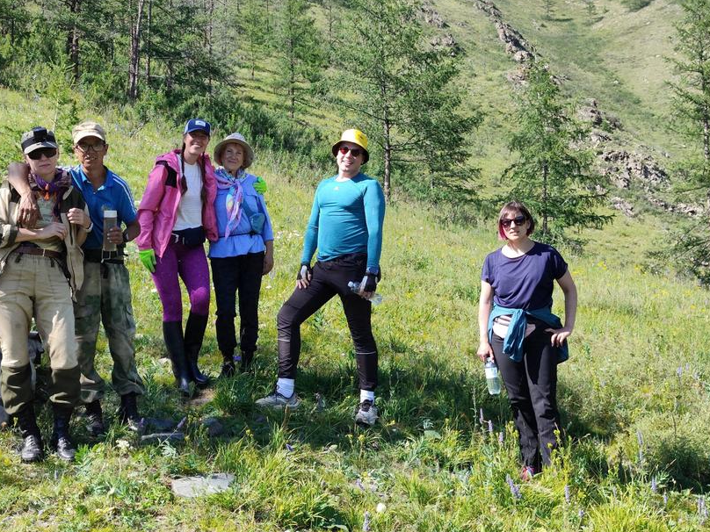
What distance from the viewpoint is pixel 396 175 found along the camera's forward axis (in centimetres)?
2359

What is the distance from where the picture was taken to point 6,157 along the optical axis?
809cm

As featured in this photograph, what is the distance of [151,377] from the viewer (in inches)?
197

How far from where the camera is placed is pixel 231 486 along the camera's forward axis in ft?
11.9

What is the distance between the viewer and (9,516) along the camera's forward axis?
10.00 ft

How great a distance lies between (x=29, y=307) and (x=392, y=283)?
5.88 m

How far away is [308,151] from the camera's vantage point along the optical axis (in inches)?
1016

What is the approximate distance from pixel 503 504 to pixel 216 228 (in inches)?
120

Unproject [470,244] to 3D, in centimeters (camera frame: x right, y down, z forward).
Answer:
(261, -55, 1370)

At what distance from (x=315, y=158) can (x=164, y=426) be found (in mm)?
19046

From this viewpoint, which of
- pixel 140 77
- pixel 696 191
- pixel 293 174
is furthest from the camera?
pixel 140 77

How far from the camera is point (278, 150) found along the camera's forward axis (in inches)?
979

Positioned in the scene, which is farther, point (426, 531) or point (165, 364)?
point (165, 364)

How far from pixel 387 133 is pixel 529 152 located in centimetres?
610

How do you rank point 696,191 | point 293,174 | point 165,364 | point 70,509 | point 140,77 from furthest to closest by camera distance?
point 140,77 → point 696,191 → point 293,174 → point 165,364 → point 70,509

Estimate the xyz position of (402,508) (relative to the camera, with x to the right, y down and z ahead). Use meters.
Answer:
(0.27, 1.50, 3.69)

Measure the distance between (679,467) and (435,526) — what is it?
2.49m

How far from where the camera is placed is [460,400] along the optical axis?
5500mm

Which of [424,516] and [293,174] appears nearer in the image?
[424,516]

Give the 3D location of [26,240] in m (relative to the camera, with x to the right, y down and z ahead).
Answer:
(-2.17, -0.17, 3.43)

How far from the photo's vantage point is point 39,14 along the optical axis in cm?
2181

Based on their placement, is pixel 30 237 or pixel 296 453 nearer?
pixel 30 237

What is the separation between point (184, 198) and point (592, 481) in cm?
373
